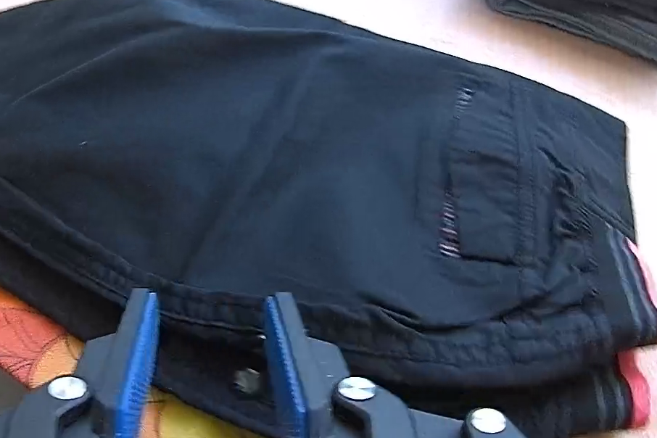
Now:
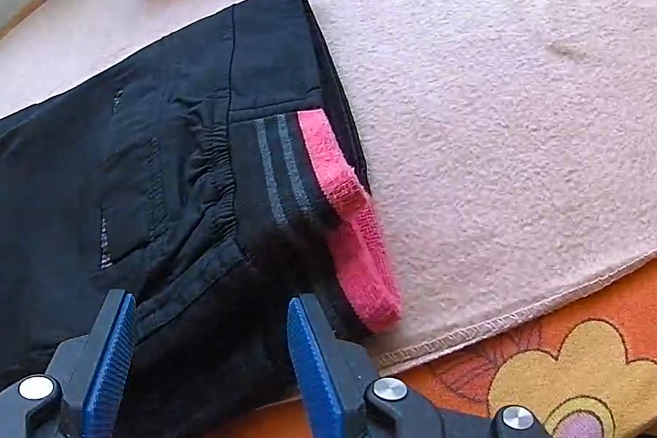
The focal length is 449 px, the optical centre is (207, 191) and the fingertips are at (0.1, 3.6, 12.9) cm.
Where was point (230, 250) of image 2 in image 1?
[604, 325]
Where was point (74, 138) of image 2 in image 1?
[408, 95]
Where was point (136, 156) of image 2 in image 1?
[501, 172]
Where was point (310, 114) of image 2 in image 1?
[633, 246]
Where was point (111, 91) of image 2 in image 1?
[457, 82]
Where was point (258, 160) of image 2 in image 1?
[611, 259]
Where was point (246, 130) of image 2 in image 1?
[600, 226]
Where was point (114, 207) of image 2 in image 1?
[470, 203]
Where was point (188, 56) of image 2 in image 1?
[541, 114]
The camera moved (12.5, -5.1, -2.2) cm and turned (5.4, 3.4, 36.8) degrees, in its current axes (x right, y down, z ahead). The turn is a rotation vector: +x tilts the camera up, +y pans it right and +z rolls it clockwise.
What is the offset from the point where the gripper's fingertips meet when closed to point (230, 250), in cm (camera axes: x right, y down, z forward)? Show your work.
Same point in image 1: (604, 325)
Lens distortion: too large to triangulate
Estimated depth ~ 13.6 cm
Right of the camera = (x - centre x) * depth / focal length = (230 - 207) * 13.6 / 449 = 0.7 cm
Down from the camera = (y - centre y) * depth / focal length = (250 - 191) * 13.6 / 449 = 1.8 cm
From the fingertips = (right, down, depth) - fingertips = (0.7, 1.8, 13.6) - (0.1, 3.6, 12.9) = (0.6, -1.8, 0.7) cm
Between the fingers? maybe
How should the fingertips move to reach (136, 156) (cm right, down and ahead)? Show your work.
Same point in image 1: (501, 172)
Lens distortion: too large to triangulate
Estimated depth ~ 19.8 cm
Right of the camera = (x - centre x) * depth / focal length = (136 - 207) * 19.8 / 449 = -3.1 cm
Down from the camera = (y - centre y) * depth / focal length = (156 - 191) * 19.8 / 449 = -1.5 cm
From the fingertips = (right, down, depth) - fingertips = (-3.1, -1.5, 19.8) - (0.1, 3.6, 12.9) = (-3.2, -5.1, 6.9) cm
Between the fingers? no
